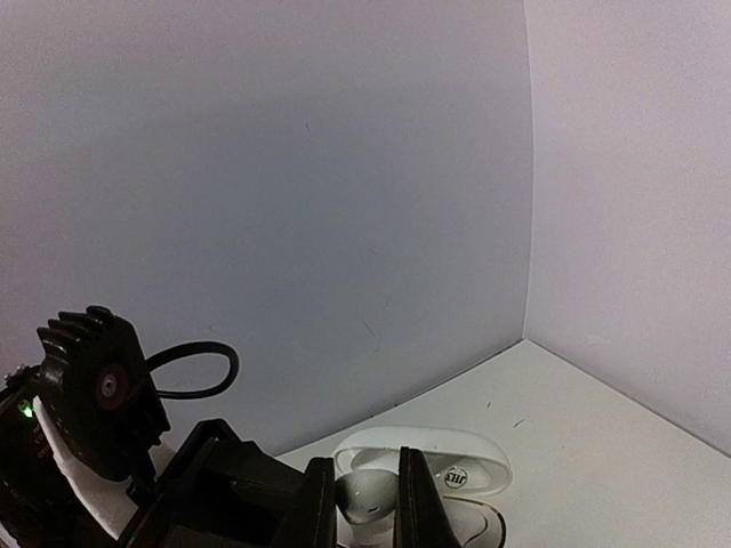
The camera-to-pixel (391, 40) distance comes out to 17.3in.
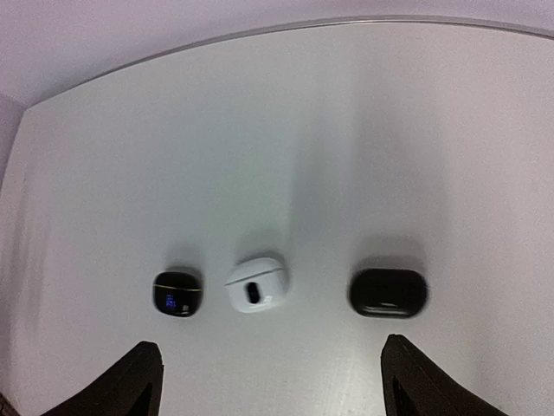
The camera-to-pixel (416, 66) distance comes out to 10.6in.
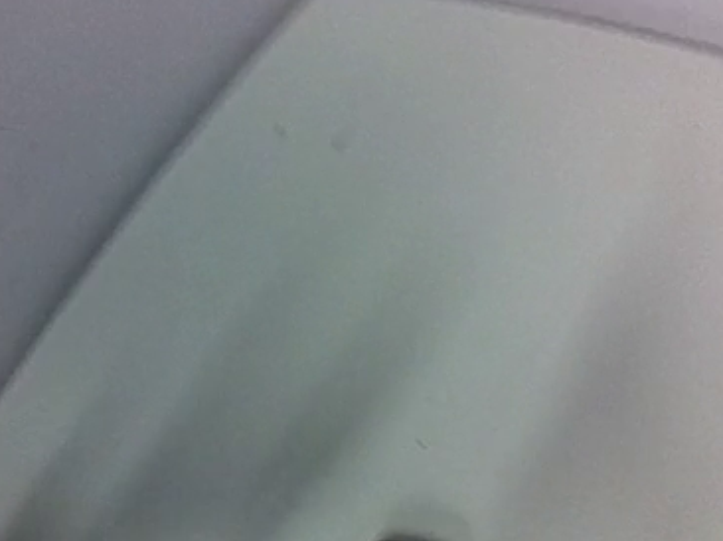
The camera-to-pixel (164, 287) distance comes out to 20.4in.
